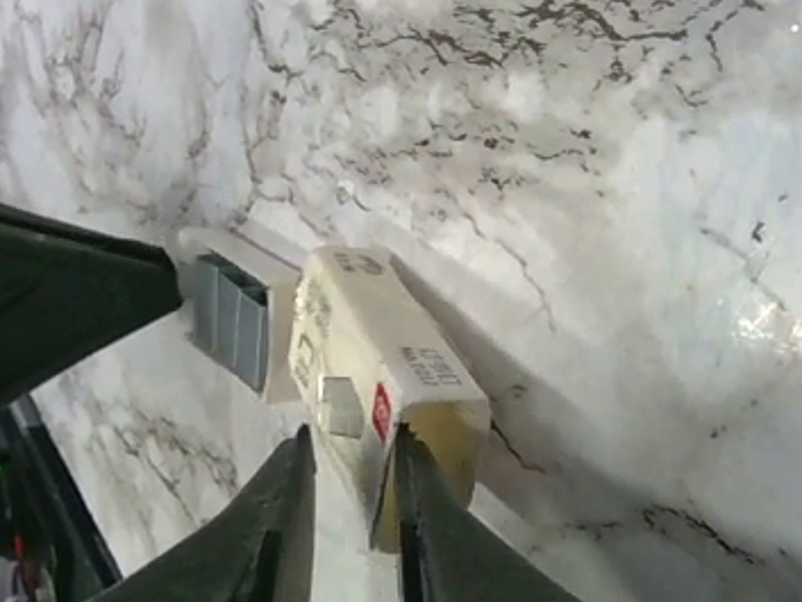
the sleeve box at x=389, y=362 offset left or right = right 0.6 cm
